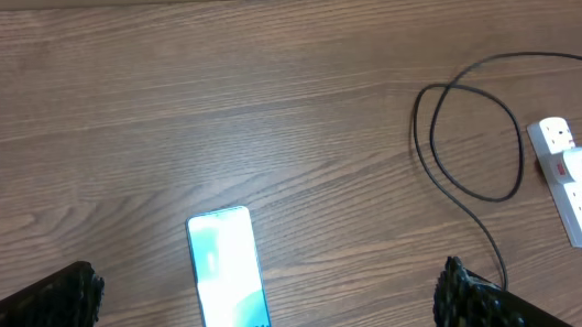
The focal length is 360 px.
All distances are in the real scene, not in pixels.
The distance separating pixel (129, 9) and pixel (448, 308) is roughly 51.2 cm.
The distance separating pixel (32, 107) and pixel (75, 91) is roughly 5.0 cm.
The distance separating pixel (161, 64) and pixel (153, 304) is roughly 29.7 cm.
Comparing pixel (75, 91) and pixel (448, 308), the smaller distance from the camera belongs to pixel (448, 308).
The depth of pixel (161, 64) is 46.0 cm.
